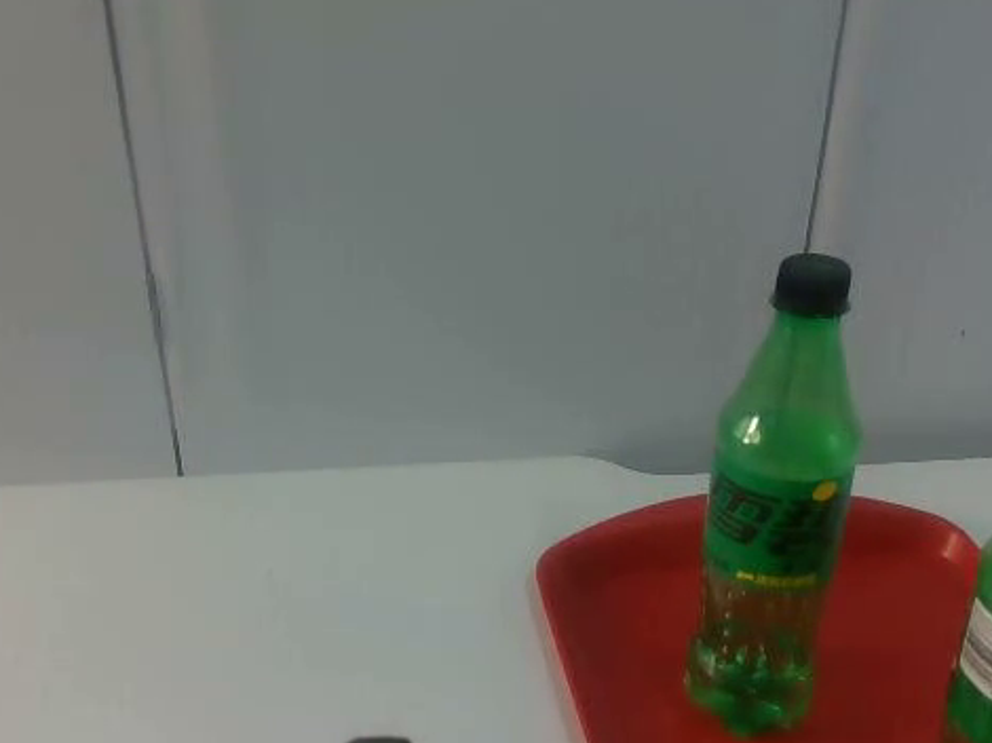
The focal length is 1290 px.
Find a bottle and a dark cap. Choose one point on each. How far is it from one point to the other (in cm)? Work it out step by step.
Bottle: pixel (786, 454), depth: about 54.7 cm
Dark cap: pixel (813, 281), depth: about 51.6 cm
Gap across the image: about 6.9 cm
Depth gap = 54.7 - 51.6 = 3.1 cm
Distance = sqrt(gap across the image^2 + depth gap^2) = sqrt(6.9^2 + 3.1^2) = 7.6 cm
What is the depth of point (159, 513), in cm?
80.1
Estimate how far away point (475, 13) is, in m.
0.686
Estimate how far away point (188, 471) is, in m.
0.832
